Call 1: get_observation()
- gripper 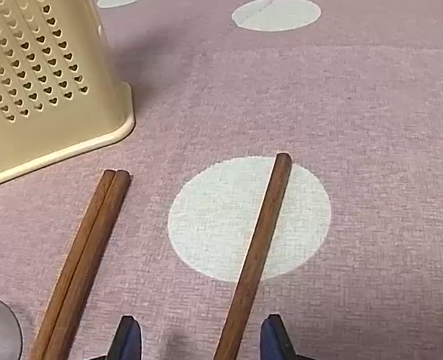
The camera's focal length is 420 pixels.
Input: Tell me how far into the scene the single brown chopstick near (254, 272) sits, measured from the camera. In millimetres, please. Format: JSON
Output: {"estimate_mm": 156}
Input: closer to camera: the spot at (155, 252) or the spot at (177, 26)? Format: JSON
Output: {"estimate": "spot at (155, 252)"}
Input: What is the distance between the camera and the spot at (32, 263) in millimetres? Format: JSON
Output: {"estimate_mm": 182}
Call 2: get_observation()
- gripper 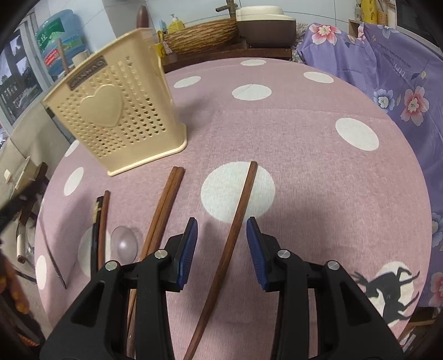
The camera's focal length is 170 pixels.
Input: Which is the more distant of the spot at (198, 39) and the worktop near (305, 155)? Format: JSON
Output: {"estimate": "spot at (198, 39)"}
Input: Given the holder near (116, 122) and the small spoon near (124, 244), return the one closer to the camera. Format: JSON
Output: {"estimate": "small spoon"}
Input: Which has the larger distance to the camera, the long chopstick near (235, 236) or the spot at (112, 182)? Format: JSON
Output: {"estimate": "spot at (112, 182)"}
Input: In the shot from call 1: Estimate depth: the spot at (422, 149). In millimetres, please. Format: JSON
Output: {"estimate_mm": 187}
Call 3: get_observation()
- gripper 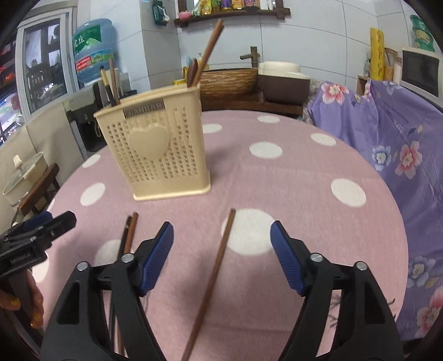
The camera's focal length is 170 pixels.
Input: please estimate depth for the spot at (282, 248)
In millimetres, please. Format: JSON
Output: {"estimate_mm": 88}
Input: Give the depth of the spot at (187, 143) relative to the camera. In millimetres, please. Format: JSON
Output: {"estimate_mm": 206}
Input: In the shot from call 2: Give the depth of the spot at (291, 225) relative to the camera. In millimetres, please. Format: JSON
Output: {"estimate_mm": 130}
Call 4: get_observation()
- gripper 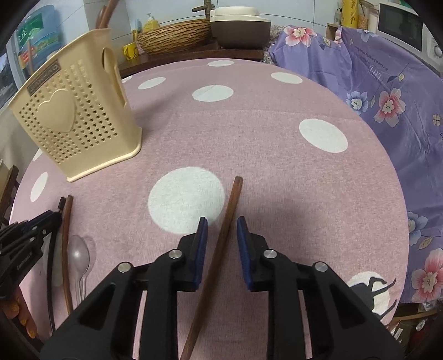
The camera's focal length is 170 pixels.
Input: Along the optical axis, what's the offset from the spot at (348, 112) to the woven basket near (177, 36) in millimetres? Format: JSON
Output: {"estimate_mm": 275}
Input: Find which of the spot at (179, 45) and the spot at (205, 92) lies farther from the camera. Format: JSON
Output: {"estimate": "spot at (179, 45)"}
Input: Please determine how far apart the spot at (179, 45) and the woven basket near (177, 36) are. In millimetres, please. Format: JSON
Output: {"estimate_mm": 47}
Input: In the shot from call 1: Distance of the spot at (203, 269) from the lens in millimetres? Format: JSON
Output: {"estimate_mm": 164}
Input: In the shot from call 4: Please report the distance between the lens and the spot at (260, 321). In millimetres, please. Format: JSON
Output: {"estimate_mm": 85}
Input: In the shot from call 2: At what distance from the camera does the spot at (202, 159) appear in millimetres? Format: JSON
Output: {"estimate_mm": 195}
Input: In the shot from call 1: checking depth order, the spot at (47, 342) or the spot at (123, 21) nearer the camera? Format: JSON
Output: {"estimate": "spot at (47, 342)"}
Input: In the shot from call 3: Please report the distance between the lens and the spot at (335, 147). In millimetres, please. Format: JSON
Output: {"estimate_mm": 343}
